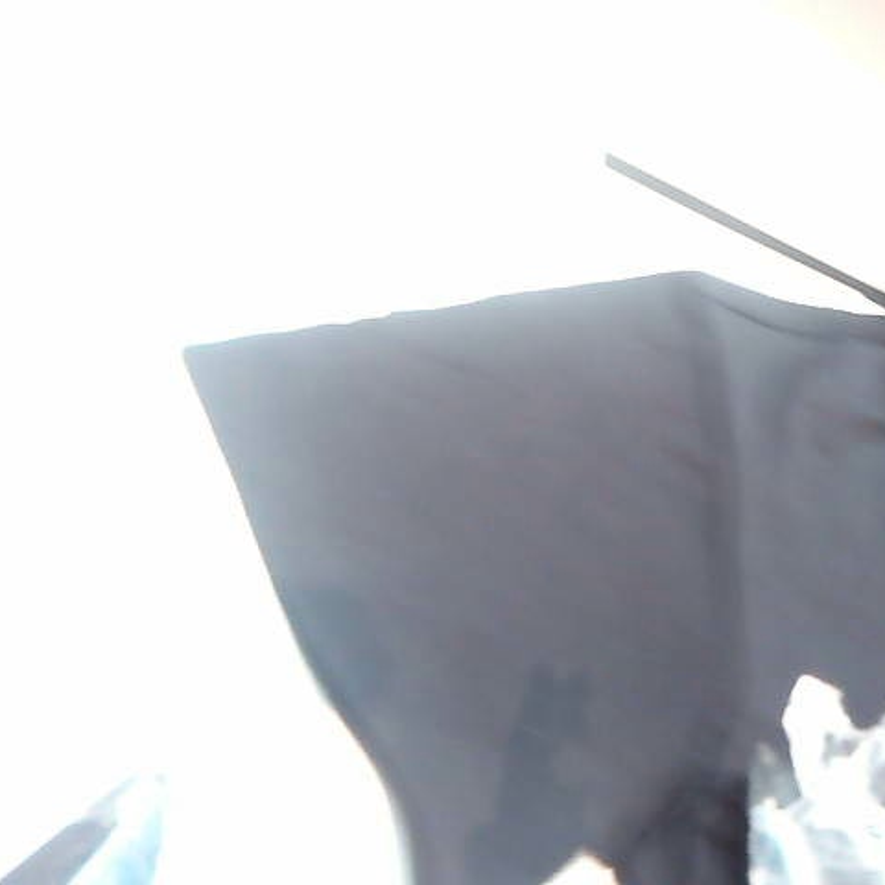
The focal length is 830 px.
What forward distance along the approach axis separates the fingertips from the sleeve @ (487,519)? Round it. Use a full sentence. The forward offset of the sleeve @ (487,519) from the gripper's fingertips along the approach axis is 13cm.
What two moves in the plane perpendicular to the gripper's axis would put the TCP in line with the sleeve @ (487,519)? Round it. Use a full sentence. The alignment correction needed for the sleeve @ (487,519) in the gripper's own frame is 1cm to the left and 6cm down.
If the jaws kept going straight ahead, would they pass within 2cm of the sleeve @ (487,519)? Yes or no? No
